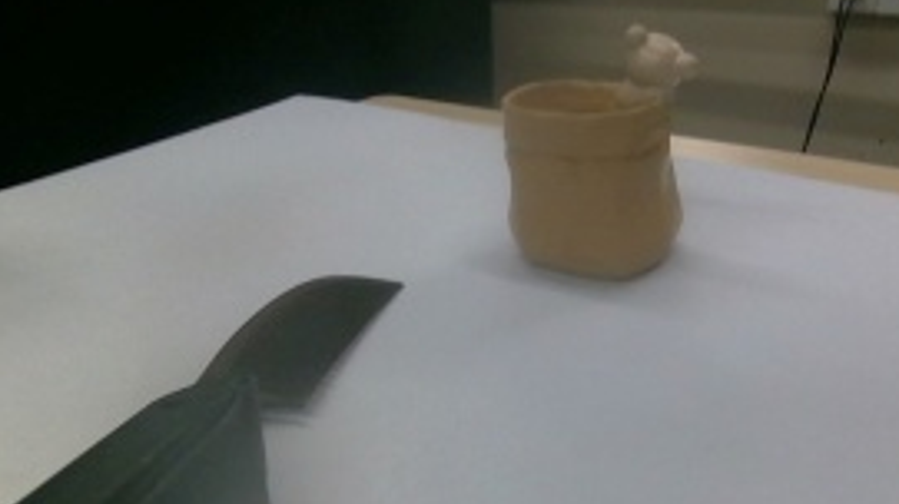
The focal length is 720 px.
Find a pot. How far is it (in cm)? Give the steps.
Pixel: (592, 180)
Edges: (505, 142), (670, 156)
Size in pixels = sqrt((670 - 505)^2 + (156 - 142)^2) = 166 px
Real size: about 7.6 cm
Distance from the camera = focal length * real size / size in pixels = 720 * 7.6 / 166 = 33.0 cm
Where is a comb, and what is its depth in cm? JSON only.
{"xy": [303, 336], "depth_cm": 30.8}
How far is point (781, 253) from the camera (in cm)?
35.6
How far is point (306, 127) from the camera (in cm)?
59.2
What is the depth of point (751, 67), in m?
1.49
